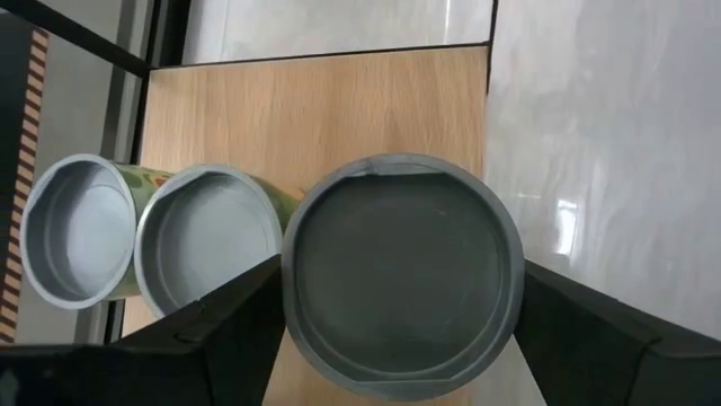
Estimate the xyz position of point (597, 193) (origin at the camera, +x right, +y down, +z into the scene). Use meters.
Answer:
(0.120, -0.007, 0.186)

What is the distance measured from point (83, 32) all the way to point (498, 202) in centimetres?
21.7

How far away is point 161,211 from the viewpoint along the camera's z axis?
13.8cm

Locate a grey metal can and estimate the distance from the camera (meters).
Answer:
(402,274), 0.099 meters

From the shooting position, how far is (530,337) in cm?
9.0

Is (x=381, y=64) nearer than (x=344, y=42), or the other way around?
(x=381, y=64)

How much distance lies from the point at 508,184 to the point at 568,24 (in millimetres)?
93

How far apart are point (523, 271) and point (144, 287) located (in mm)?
130

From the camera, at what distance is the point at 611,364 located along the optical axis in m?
0.064

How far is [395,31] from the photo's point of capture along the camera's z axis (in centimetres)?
22.3

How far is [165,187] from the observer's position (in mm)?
136

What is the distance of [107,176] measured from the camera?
0.151m

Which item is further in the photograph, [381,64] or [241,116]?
[241,116]

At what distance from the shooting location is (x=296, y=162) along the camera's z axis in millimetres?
186

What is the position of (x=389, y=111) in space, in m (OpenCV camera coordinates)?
(0.012, -0.045, 0.173)

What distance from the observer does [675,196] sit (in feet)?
0.580

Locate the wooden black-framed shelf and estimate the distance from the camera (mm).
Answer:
[327,107], 183 mm

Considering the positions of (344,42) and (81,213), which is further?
(344,42)

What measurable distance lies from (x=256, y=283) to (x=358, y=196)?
0.111ft
